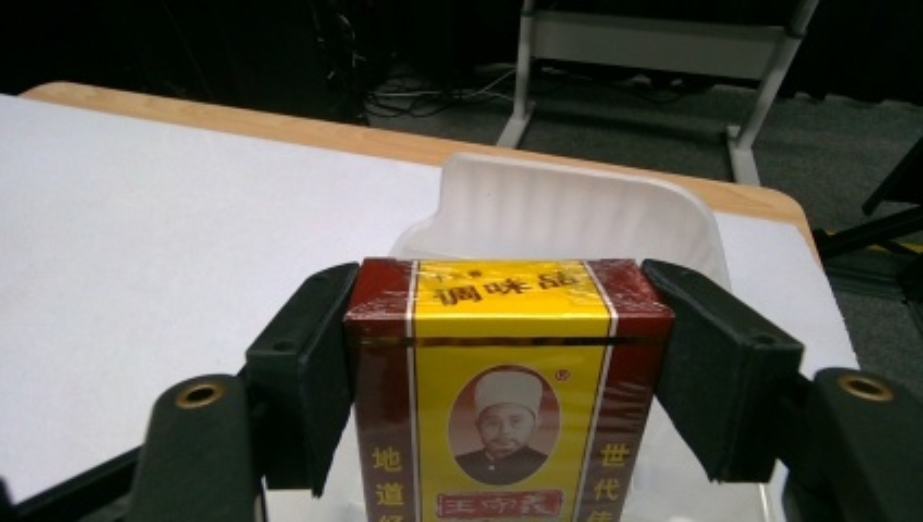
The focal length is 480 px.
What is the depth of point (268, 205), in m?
0.35
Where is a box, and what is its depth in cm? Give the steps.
Pixel: (508, 349)
Edges: (355, 390), (651, 390)
Size in pixels = 651 − 355 = 296 px
Real size ≈ 5.4 cm
Distance from the camera = focal length × real size ÷ size in pixels = 480 × 5.4 ÷ 296 = 8.8 cm
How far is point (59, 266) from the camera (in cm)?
30.9
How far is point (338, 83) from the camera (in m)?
1.64
